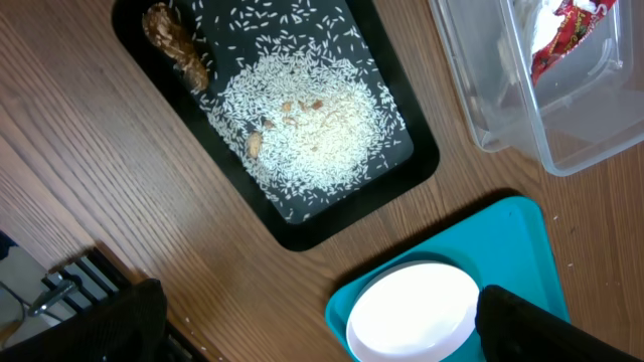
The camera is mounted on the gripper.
Q: Quick check: the white plate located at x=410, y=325 or the black tray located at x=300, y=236, which is closer to the claw?
A: The black tray.
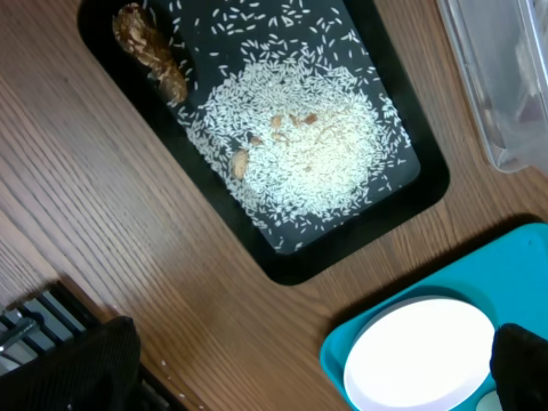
Q: Quick check: the black tray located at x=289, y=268 or the white plate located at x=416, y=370, which is closer to the claw?
A: The black tray.
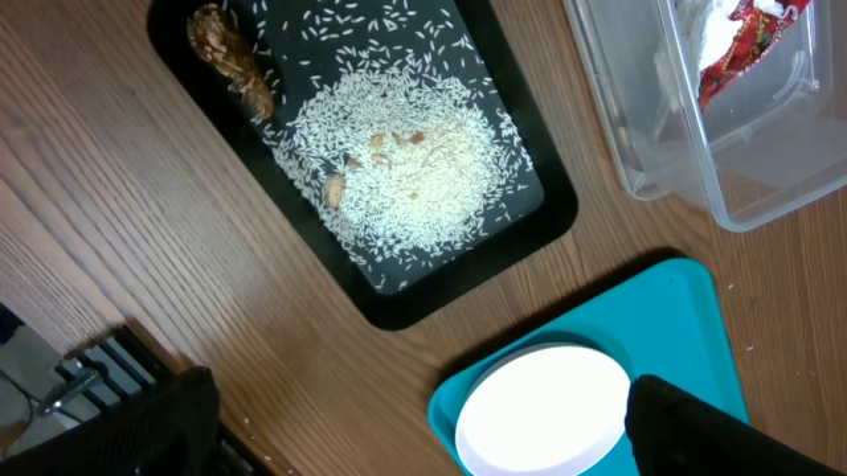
Q: Quick check: the black tray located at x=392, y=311 or the white plate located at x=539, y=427, which is closer to the claw?
A: The black tray.
